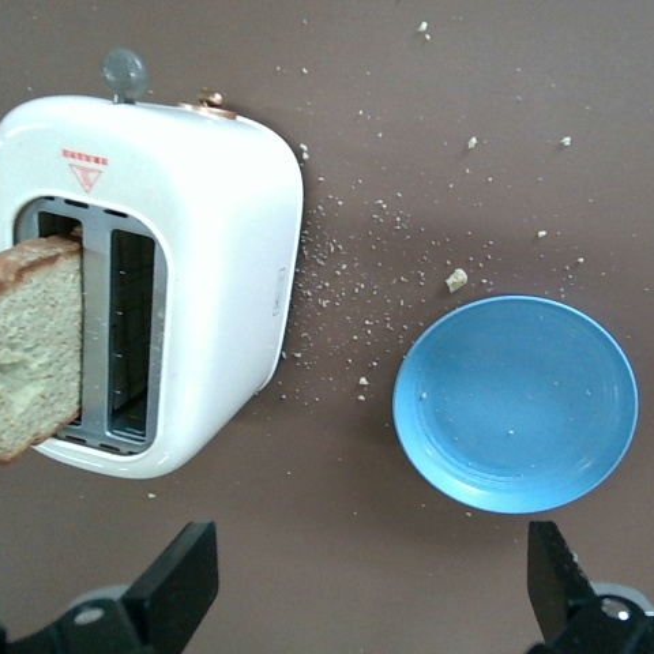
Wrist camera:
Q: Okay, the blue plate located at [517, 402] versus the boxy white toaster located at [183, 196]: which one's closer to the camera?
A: the boxy white toaster
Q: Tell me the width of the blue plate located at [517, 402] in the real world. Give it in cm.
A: 19.5 centimetres
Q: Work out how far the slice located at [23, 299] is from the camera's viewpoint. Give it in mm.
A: 255 millimetres
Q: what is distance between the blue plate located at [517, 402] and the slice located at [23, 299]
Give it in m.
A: 0.348 metres
